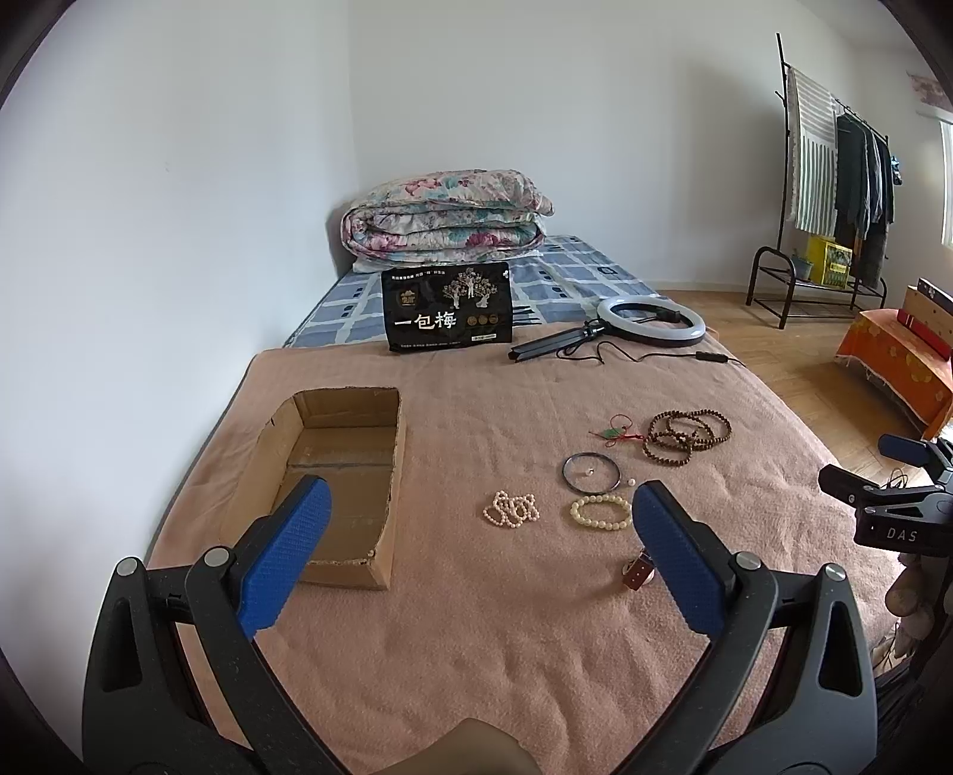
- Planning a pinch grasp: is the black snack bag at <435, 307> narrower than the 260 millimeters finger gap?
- yes
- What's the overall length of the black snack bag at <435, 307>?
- roughly 234 millimeters
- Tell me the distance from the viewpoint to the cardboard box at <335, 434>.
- roughly 481 millimeters
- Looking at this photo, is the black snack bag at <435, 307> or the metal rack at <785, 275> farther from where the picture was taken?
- the metal rack
